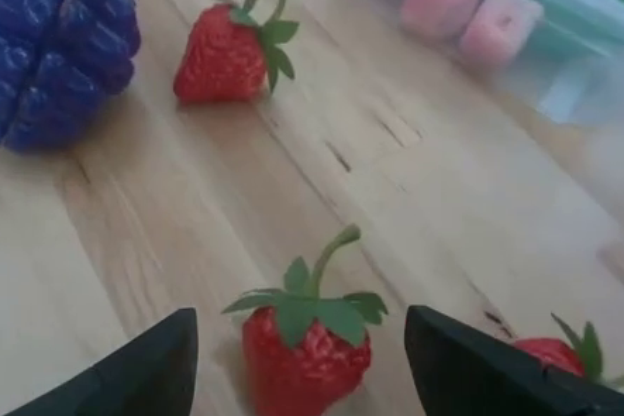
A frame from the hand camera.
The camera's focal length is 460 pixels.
Would shifting the purple grapes near 50,59 to the right, in the camera's view, reduce its clearance from the strawberry near 302,347?
yes
If the purple grapes near 50,59 were moved to the opposite side of the gripper, would it then be to the left of the gripper from the camera's view?
no
If the photo is revealed on screen with an upward wipe, which of the strawberry near 302,347 or the purple grapes near 50,59 shows up first?
the strawberry
